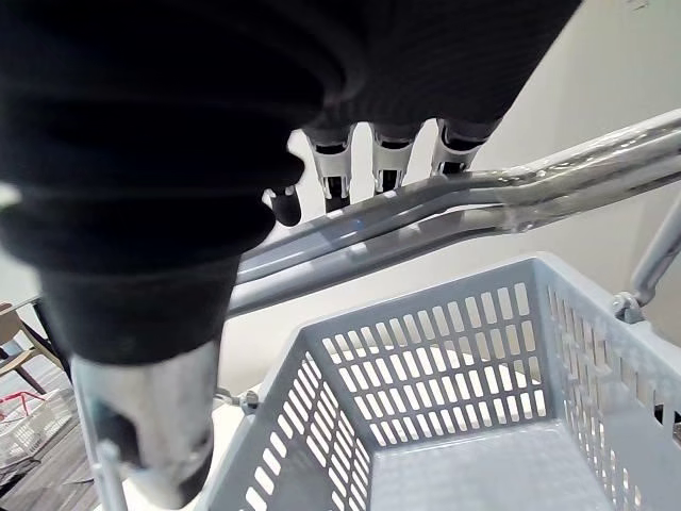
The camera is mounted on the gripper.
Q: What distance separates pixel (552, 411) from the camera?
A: Roughly 0.326 meters.
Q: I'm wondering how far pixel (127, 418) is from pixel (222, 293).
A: Roughly 0.043 meters.
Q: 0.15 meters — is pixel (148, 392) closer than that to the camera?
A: Yes.
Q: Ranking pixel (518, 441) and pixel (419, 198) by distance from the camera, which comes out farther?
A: Pixel (518, 441).
